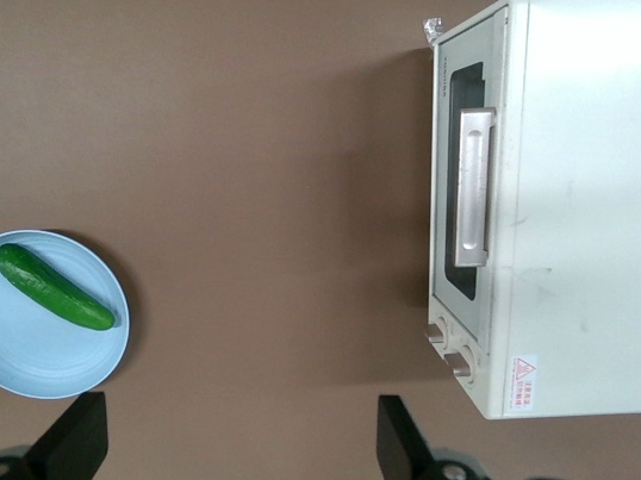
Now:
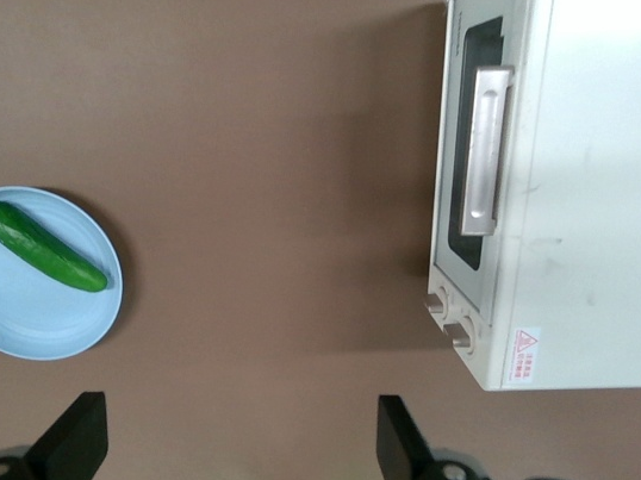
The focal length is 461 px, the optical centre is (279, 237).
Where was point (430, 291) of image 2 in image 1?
[430, 321]
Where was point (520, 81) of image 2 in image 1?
[501, 122]
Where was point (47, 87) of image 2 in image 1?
[57, 135]
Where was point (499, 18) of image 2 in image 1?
[480, 63]
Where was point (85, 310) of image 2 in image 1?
[92, 348]
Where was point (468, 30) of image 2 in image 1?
[453, 73]
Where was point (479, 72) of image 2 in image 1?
[463, 113]
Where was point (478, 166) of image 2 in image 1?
[467, 200]
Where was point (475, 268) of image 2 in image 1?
[472, 298]
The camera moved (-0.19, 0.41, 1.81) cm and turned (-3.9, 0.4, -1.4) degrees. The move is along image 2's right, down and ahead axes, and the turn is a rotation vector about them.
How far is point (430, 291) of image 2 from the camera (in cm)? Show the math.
Same point in image 1: (430, 321)
Lens distortion: small
With the camera's turn undone = (430, 321) rotated by (3.9, -0.4, 1.4) degrees = (423, 292)
Disparity in x = 423 − 430 = -7 px, too small to triangulate
Estimated depth ≈ 55.5 cm
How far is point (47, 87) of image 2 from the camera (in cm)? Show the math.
Same point in image 1: (57, 135)
Lens distortion: small
With the camera's turn undone = (57, 135) rotated by (3.9, -0.4, 1.4) degrees = (52, 96)
Disparity in y = 96 − 87 = 9 px, too small to triangulate
Estimated depth ≈ 51.7 cm
